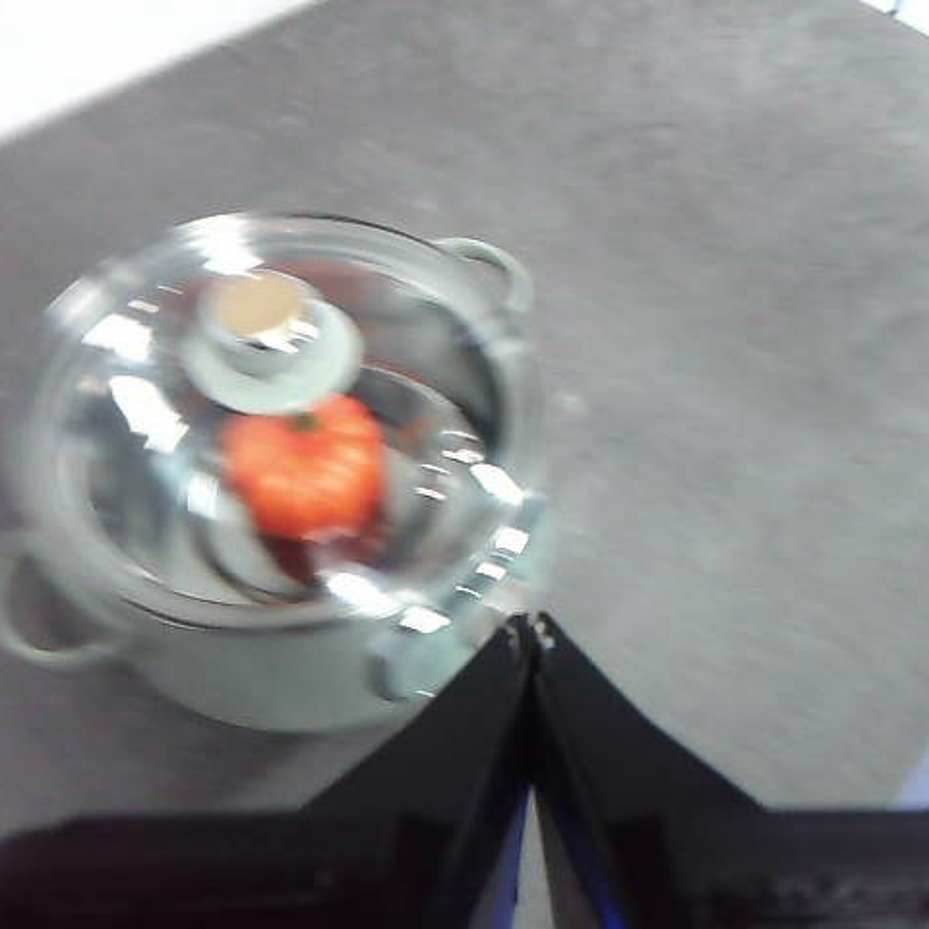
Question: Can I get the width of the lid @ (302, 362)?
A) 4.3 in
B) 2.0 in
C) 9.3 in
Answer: C)

